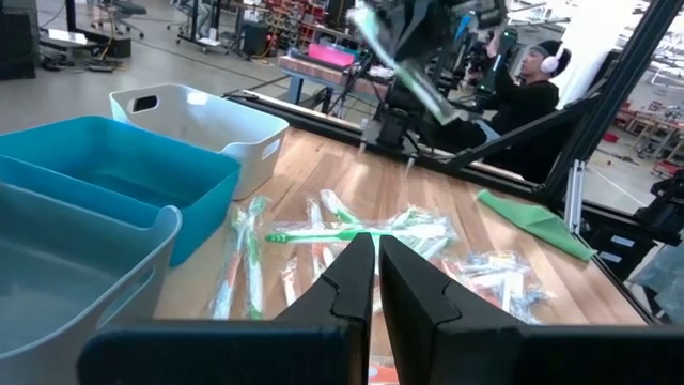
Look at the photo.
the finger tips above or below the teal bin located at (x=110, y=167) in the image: below
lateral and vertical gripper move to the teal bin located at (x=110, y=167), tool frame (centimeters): left 29.3 and down 5.4
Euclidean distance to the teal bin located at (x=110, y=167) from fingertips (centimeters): 42.6
